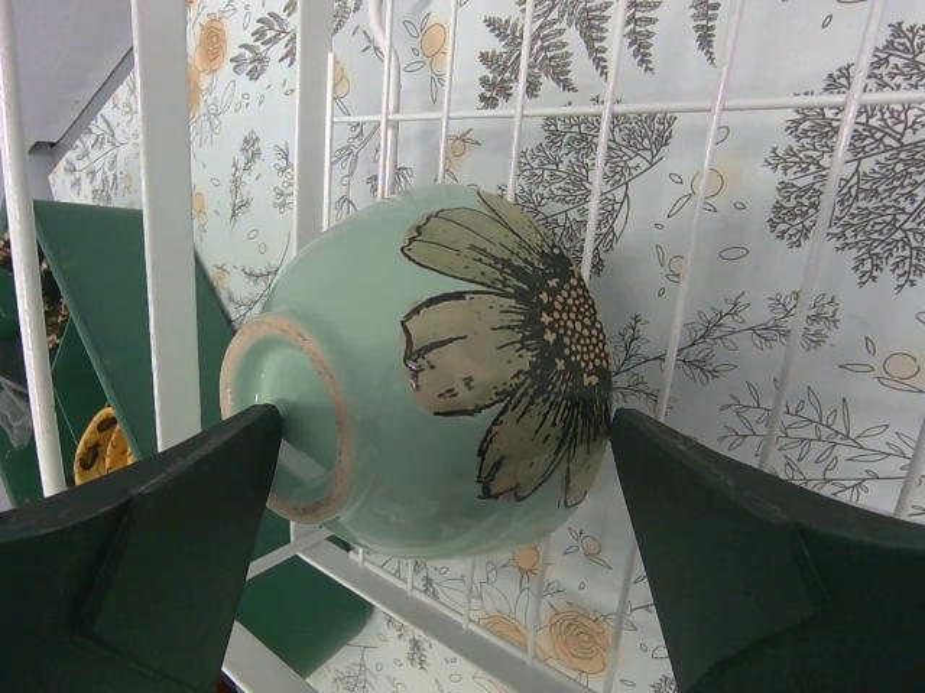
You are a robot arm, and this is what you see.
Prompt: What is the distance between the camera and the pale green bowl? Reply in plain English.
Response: Roughly 122 mm from the viewpoint.

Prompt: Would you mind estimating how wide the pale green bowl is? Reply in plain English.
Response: Something like 89 mm.

